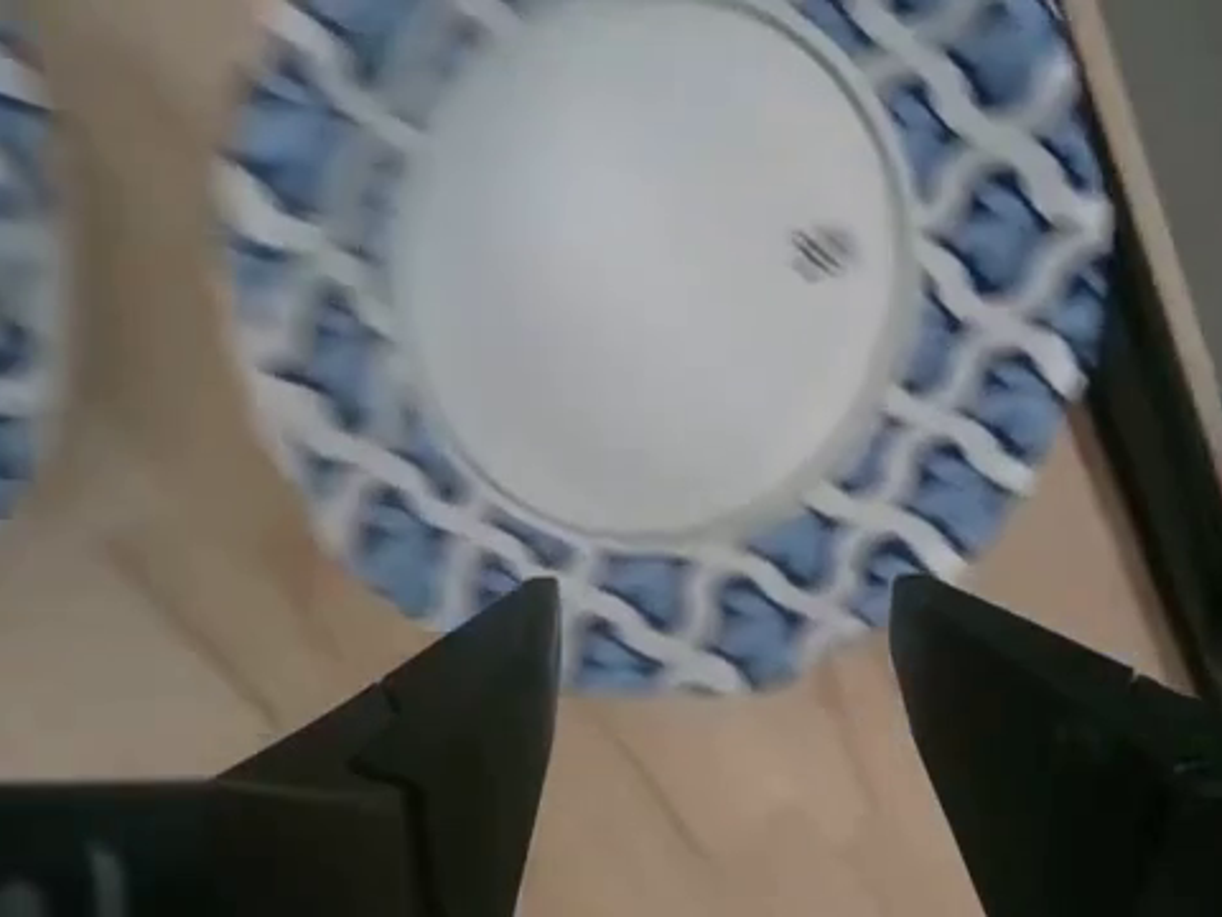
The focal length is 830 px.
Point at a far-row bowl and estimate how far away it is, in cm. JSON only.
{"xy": [645, 255], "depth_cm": 20.2}
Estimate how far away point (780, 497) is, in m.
0.22
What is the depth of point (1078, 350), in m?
0.19
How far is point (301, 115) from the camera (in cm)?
14.0
